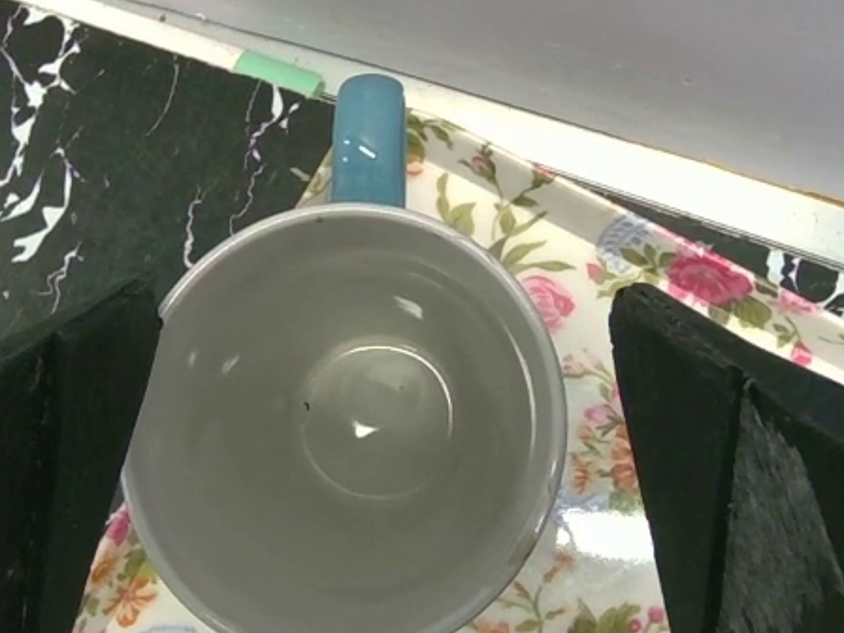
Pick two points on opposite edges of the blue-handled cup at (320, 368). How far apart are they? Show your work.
Physical size ≈ 7.9 cm
Edge pixels: (196, 264), (532, 546)
Size in the image = √((532 - 196)² + (546 - 264)²) = 439 px
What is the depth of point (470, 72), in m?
0.274
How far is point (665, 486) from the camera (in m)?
0.118
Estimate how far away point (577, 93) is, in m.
0.267
